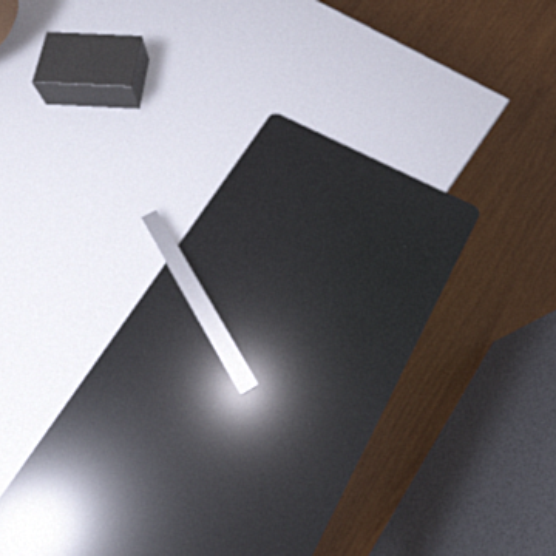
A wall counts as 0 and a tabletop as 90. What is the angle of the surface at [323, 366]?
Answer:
90°
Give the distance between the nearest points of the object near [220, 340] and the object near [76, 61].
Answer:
17.6 cm
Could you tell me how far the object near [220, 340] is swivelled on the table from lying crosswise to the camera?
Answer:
59°
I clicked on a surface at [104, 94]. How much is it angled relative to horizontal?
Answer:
90°
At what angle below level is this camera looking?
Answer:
70°
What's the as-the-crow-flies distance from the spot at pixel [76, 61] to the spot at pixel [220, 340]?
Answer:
44.9 cm
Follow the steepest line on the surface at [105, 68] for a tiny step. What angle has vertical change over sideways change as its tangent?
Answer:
0°
